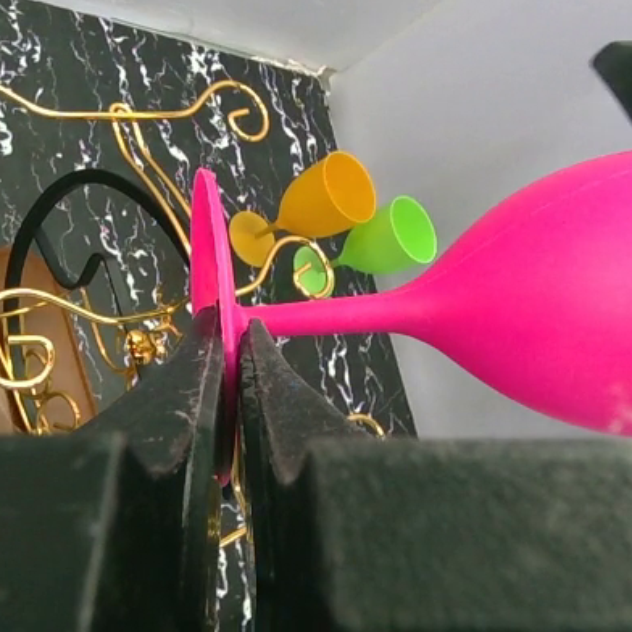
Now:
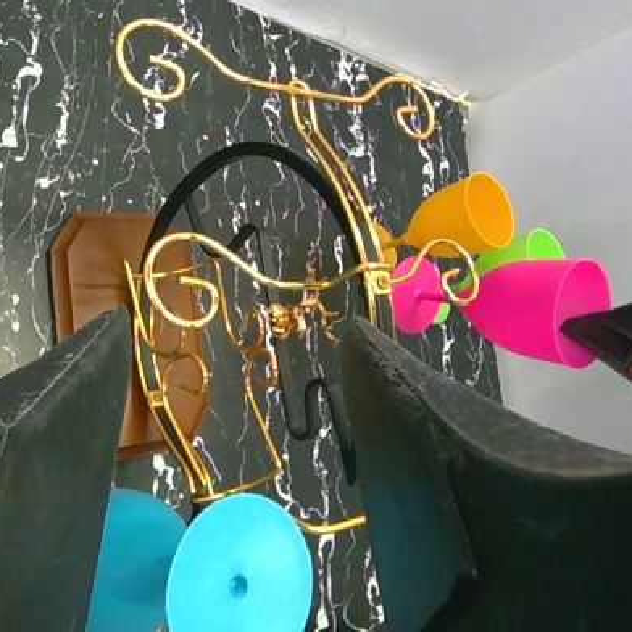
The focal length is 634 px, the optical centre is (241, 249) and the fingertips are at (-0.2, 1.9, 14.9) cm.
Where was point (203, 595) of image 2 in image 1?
out of view
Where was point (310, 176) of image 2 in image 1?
[143, 200]
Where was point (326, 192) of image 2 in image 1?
[157, 215]
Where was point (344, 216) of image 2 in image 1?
[176, 236]
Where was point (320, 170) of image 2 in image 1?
[148, 193]
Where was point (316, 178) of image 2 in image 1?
[147, 202]
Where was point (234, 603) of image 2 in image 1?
out of view
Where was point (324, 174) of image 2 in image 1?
[153, 197]
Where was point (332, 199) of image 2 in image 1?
[163, 220]
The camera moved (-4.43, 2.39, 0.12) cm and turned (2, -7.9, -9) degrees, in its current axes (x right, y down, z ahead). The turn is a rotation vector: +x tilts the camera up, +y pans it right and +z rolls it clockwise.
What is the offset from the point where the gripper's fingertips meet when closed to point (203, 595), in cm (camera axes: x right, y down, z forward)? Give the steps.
Same point in image 1: out of view, so can't triangulate
Depth by eye ≈ 25.9 cm
Right of the camera ≈ -1.6 cm
Down from the camera ≈ 14.3 cm
Offset = (right, down, depth) - fingertips = (-1.6, 14.3, 25.9) - (-0.2, 1.9, 14.9) = (-1.4, 12.4, 11.0) cm
If I closed now, would that point be between the fingertips? no
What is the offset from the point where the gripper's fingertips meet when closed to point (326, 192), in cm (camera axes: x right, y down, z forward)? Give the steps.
Same point in image 1: (157, 215)
Lens distortion: small
Corrected for the turn = (157, 215) rotated by (-2, 7.9, 9) degrees = (249, 232)
Shift in x = 249 - 326 = -77 px
Pixels from centre = 249 - 241 = 8 px
Depth = (focal length × move right - pixels from centre × move ahead) / shift = (634 × (-4.43) - 8 × 0.12) / (-77) = (-2808.62 - 0.96) / (-77) = -2809.58 / (-77) = 36.5 cm
Right of the camera = (x - centre x) × depth / focal length = (326 - 241) × 36.5 / 634 = 4.9 cm
Down from the camera = (y - centre y) × depth / focal length = (192 - 249) × 36.5 / 634 = -3.3 cm
Offset = (right, down, depth) - fingertips = (4.9, -3.3, 36.5) - (-0.2, 1.9, 14.9) = (5.1, -5.2, 21.6) cm
If I closed now, would that point be between the fingertips? no
